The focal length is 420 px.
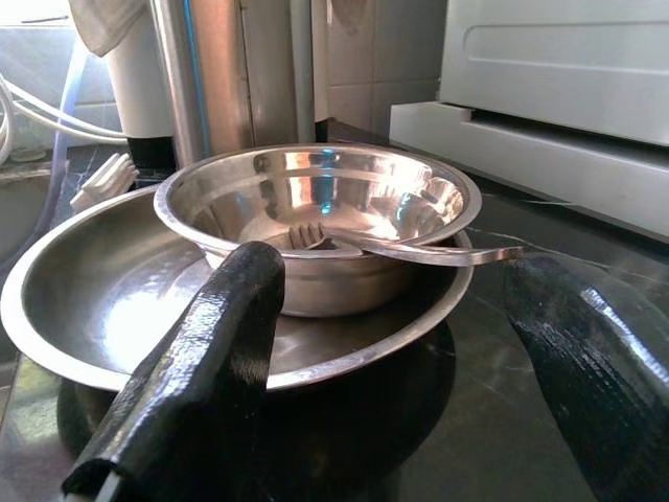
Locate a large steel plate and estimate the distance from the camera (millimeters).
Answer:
[95,303], 186 millimeters

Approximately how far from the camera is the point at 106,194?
0.982 feet

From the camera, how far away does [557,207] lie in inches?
13.01

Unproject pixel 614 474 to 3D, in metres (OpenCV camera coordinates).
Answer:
(0.043, 0.036, 0.064)

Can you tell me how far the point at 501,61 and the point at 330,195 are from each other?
27.7cm

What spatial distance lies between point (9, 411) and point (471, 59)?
465mm

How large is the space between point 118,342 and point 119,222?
8.4 centimetres

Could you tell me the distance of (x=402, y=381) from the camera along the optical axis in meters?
0.160

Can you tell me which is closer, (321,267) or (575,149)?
(321,267)

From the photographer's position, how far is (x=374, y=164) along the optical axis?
0.237 meters

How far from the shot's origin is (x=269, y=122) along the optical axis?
1.026ft

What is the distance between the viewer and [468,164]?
46.4 centimetres

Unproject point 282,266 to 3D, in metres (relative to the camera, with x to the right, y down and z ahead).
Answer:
(-0.012, 0.005, 0.095)

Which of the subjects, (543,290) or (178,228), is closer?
(543,290)

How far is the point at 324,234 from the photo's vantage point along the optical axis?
229 millimetres

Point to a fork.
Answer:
[418,249]

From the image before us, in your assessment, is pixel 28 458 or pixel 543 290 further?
pixel 28 458

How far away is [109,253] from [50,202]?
168 mm

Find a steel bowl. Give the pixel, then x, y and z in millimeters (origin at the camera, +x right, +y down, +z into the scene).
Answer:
[315, 199], at (-12, -26, 244)

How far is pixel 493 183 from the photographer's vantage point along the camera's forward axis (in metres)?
0.387
